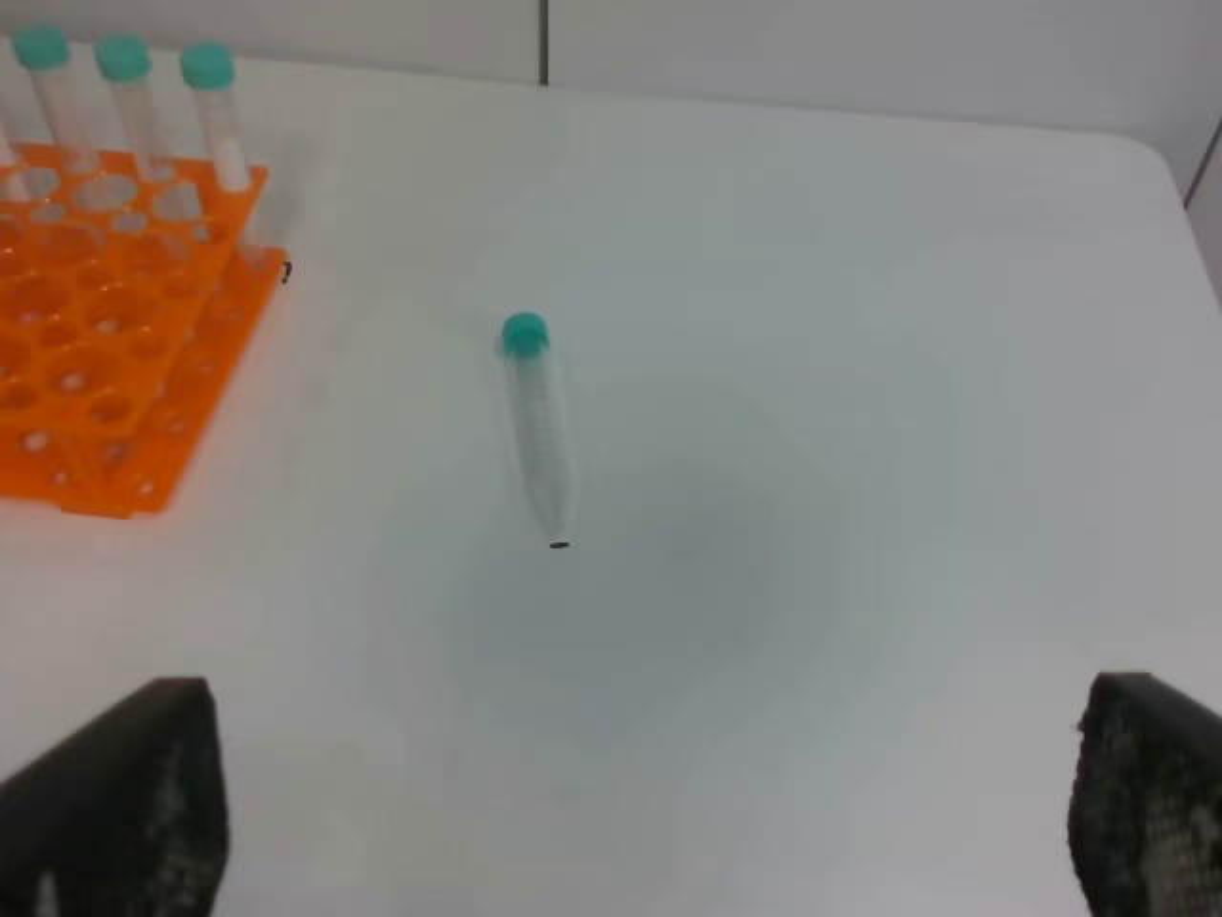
the loose tube depth estimate = 51.1 cm.
width of the loose tube in scene = 2.3 cm.
